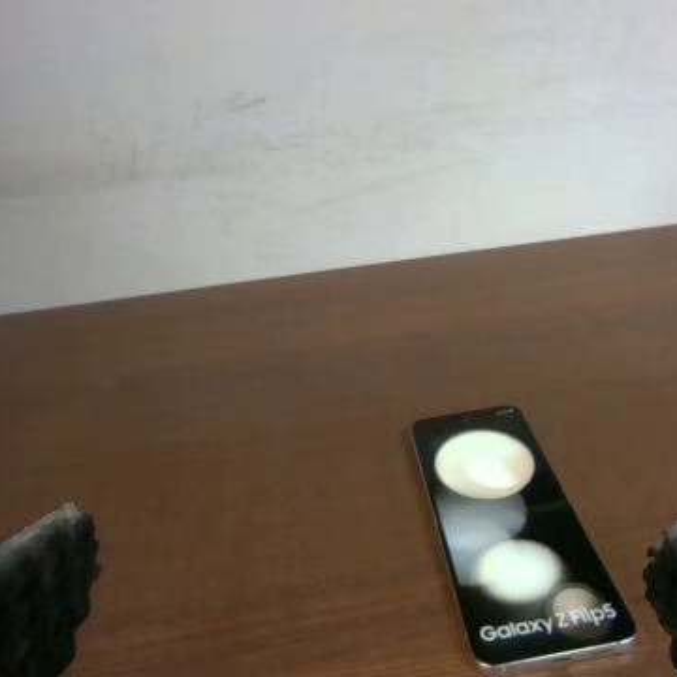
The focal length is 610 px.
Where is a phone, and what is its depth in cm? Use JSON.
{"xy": [546, 614], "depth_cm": 26.4}
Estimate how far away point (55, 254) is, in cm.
58.8
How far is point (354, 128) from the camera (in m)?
0.561
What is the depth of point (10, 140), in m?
0.533
